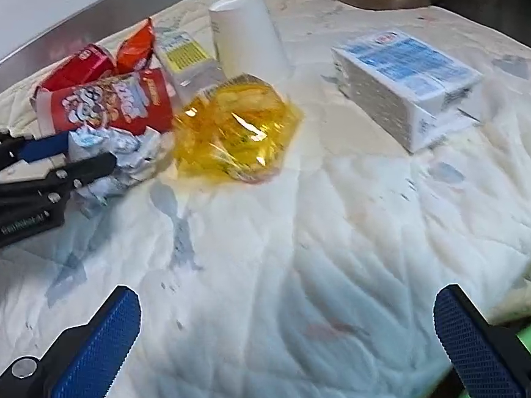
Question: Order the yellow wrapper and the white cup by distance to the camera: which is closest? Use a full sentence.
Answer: The yellow wrapper and the white cup differ in depth, and the closer of them is the yellow wrapper.

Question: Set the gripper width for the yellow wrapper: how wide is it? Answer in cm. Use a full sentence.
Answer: The real width of the yellow wrapper is roughly 8.5 centimetres.

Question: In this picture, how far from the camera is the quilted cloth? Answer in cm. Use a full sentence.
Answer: In this image, the depth of the quilted cloth is roughly 16.6 centimetres.

